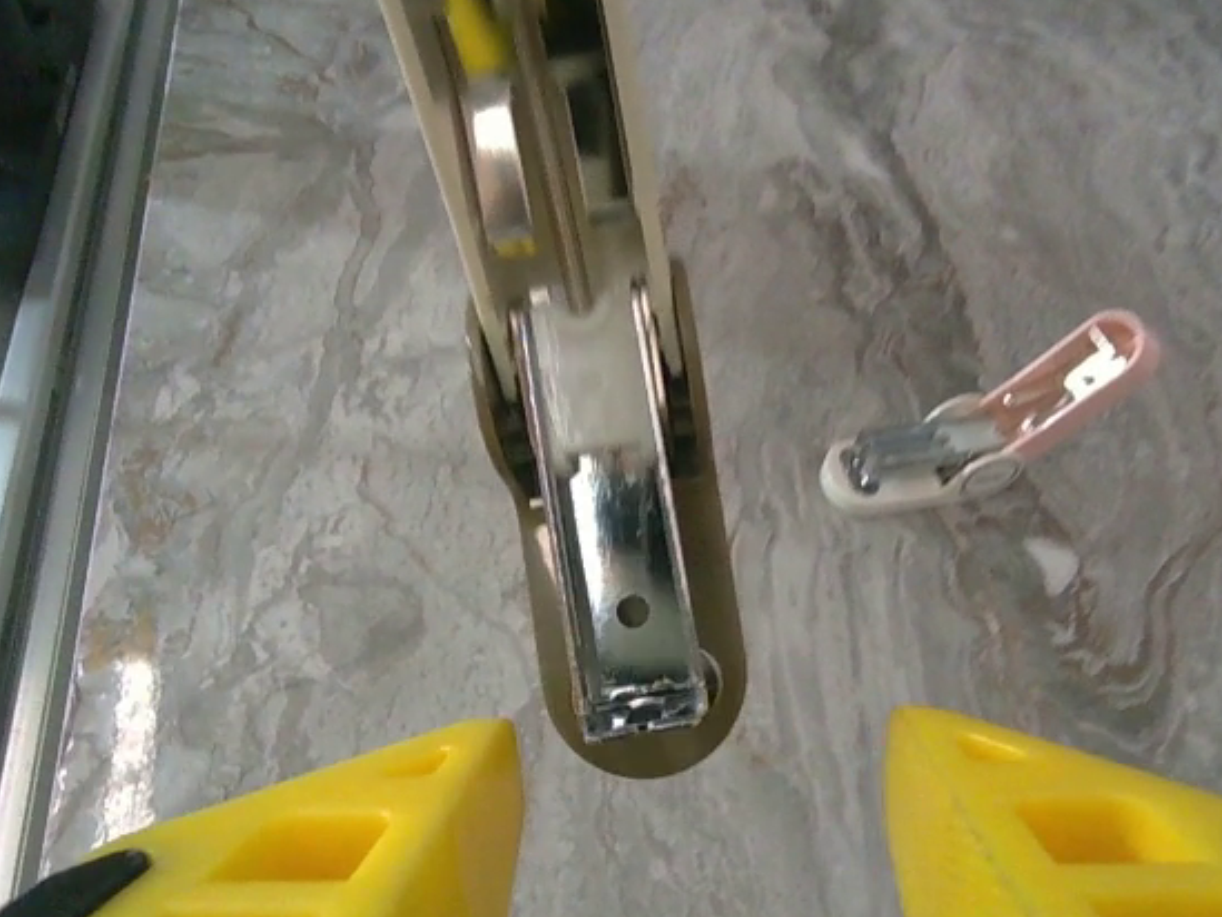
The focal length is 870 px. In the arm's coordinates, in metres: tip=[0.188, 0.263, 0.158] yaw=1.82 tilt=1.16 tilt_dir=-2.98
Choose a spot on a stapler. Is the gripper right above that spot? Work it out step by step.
Stapler: pixel (613, 561)
Going straight down, the gripper lands: below the picture
Gap right in the picture ≈ -0.011 m
Gap up in the picture ≈ 0.023 m
Picture right, in the arm's axes = (cos(yaw), sin(yaw)) = (cos(1.82), sin(1.82)) = (-0.247, 0.969)
Picture up, in the arm's axes = (-sin(yaw), cos(yaw)) = (-0.969, -0.247)
Move = gap right × picture right + gap up × picture up = -0.011 × (-0.247, 0.969) + 0.023 × (-0.969, -0.247) = (-0.020, -0.016) m
Goal = tip + move = (0.188, 0.263) + (-0.020, -0.016) = (0.168, 0.247) m
Distance to move = √((-0.020)² + (-0.016)²) = 0.026 m
Lined up (within 0.02 m)? 0.026 ≥ 0.02, so no
